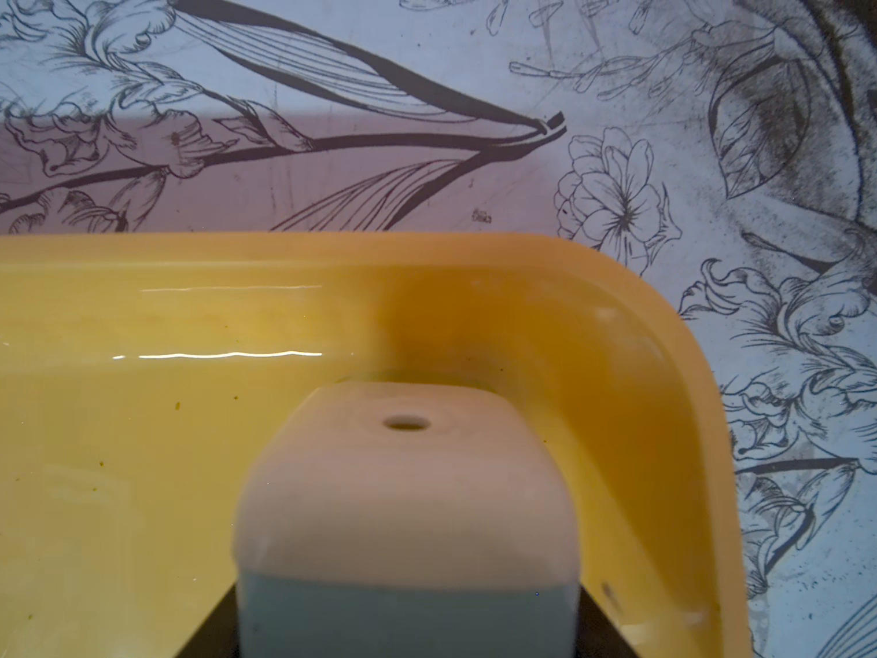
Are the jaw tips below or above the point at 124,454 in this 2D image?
below
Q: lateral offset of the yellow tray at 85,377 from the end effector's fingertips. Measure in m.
0.130 meters left
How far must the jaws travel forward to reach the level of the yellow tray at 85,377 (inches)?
2.8 inches
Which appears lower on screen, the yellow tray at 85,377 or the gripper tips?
the gripper tips
